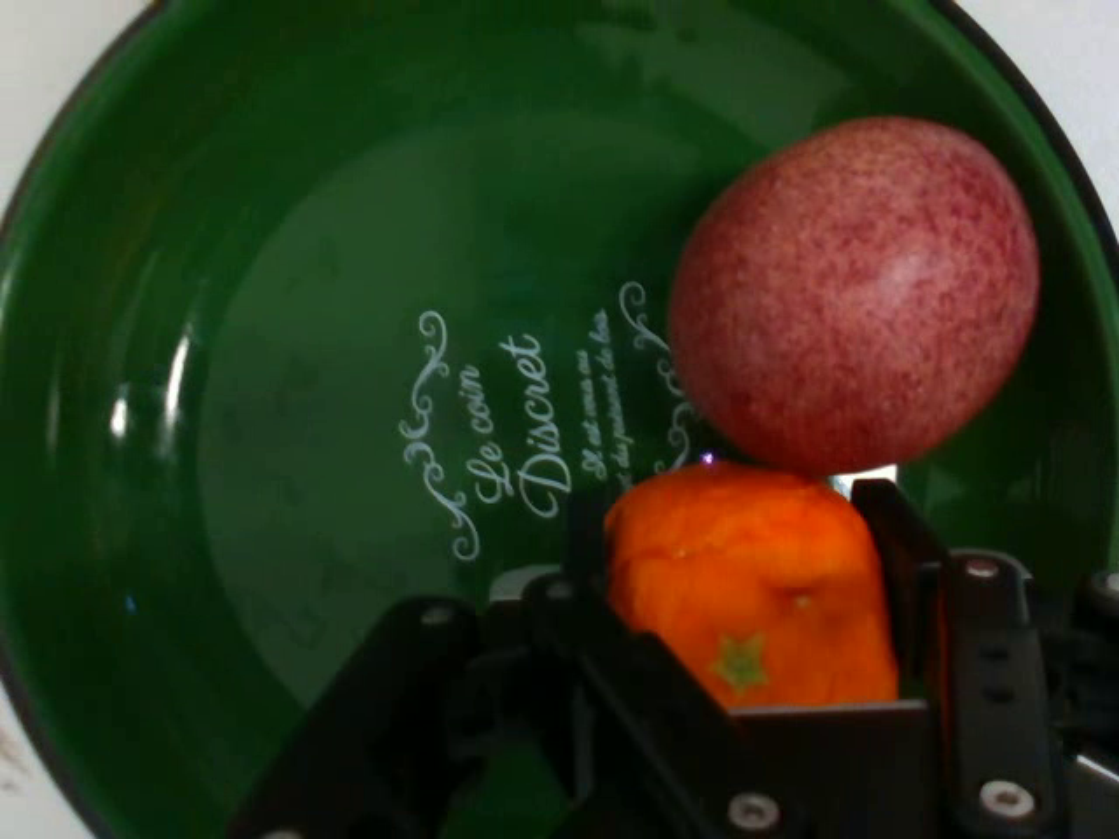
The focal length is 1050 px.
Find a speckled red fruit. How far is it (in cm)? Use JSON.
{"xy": [852, 310], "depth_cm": 16.2}
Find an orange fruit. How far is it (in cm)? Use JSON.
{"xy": [743, 563], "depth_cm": 16.4}
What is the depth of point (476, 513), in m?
0.23
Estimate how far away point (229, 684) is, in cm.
23.1
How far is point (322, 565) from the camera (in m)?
0.23
